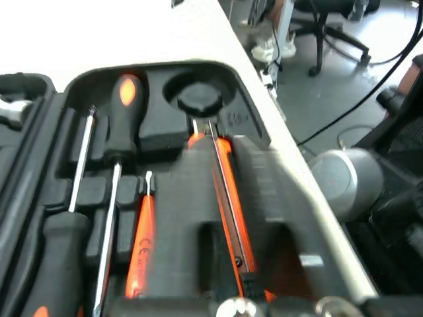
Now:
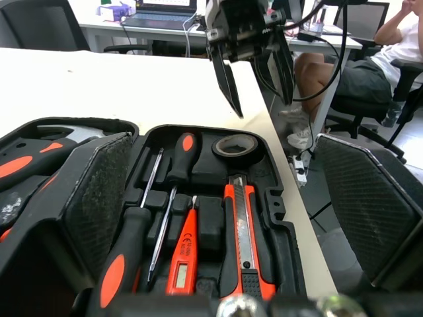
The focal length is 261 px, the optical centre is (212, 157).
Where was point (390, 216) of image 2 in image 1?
on the gripper
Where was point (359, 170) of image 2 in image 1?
on the gripper
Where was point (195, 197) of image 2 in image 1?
[149, 174]
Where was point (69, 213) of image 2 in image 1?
on the gripper
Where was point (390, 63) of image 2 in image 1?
out of view
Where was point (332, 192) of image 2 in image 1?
on the gripper
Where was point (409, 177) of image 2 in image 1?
on the gripper
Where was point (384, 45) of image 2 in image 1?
out of view
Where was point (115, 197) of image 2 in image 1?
on the gripper
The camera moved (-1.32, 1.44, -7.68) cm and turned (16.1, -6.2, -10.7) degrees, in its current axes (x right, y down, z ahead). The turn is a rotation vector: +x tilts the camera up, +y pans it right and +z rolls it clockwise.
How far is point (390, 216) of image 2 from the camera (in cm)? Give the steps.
Match in image 1: it moves with the camera, so can't triangulate
Depth ≈ 6.1 cm
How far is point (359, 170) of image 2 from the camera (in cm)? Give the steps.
Match in image 1: it moves with the camera, so can't triangulate
Depth ≈ 7.2 cm
